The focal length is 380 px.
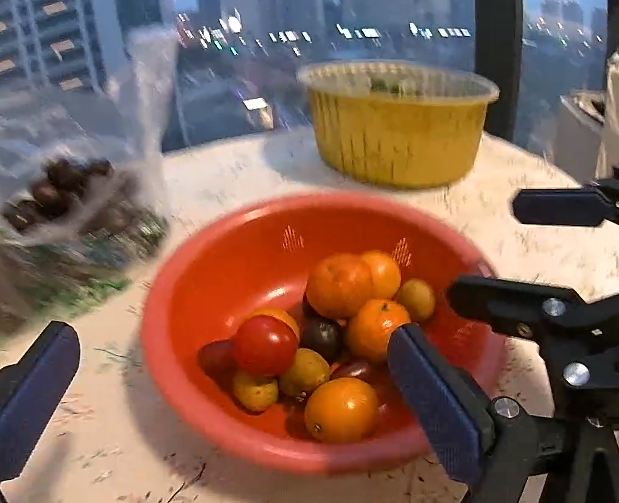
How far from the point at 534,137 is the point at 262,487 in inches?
45.75

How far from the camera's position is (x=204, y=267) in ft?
0.740

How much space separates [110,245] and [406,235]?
0.222 meters

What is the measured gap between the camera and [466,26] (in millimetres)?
758

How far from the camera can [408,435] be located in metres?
0.130

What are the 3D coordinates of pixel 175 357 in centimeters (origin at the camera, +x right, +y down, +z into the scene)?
(-6.0, 5.0, 16.1)

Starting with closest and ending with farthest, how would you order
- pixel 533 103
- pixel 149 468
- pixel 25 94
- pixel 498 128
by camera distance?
pixel 149 468 → pixel 25 94 → pixel 498 128 → pixel 533 103

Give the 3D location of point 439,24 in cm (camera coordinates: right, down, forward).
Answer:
(33.3, -51.2, 73.3)

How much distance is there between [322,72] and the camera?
471 mm

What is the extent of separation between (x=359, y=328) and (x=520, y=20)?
0.791 metres

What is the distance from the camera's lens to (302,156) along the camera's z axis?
459 mm

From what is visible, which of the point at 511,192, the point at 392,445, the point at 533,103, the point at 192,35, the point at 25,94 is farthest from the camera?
the point at 533,103

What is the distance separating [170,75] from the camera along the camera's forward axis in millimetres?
292

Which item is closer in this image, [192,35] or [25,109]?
[25,109]

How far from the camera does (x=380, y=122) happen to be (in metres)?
0.348

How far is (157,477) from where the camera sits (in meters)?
0.159

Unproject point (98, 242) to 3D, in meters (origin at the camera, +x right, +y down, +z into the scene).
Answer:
(-0.161, -0.005, 0.257)

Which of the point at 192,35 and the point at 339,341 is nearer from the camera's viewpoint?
the point at 339,341

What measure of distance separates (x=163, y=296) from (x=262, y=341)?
6.0cm

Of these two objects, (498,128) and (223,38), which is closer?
(223,38)

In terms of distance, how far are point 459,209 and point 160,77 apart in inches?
12.25

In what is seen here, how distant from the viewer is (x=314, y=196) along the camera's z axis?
269 mm

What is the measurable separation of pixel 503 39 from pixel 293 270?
741 mm
